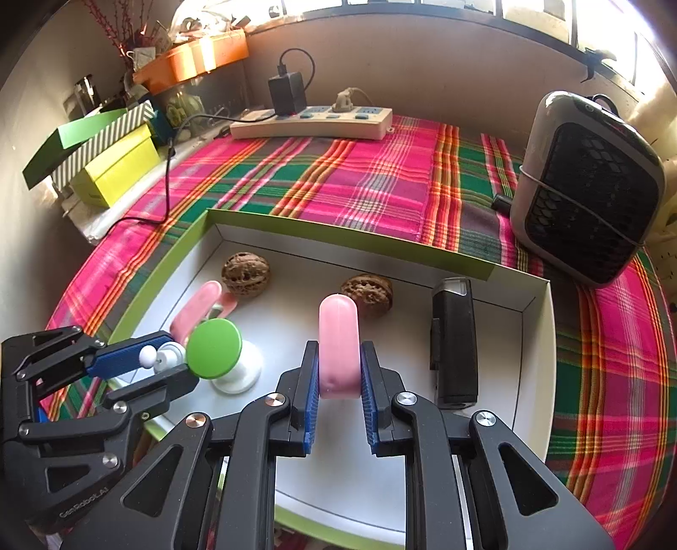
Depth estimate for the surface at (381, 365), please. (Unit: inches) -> About 5.3 inches.
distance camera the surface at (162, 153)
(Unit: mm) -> About 406 millimeters.
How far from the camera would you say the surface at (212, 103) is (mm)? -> About 410 millimeters.
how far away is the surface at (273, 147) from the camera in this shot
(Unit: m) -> About 0.318 meters.
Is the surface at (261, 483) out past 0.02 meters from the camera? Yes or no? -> Yes.
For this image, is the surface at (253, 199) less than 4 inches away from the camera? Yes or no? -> No.
